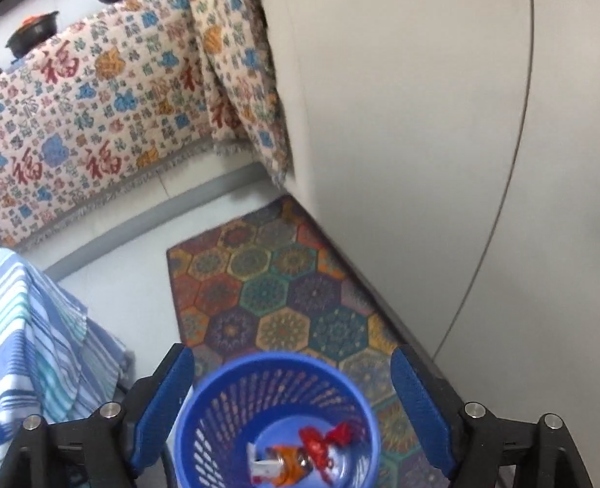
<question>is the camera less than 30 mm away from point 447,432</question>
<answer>No.</answer>
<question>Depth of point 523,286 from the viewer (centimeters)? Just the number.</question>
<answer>24</answer>
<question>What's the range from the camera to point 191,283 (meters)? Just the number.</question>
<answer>0.82</answer>
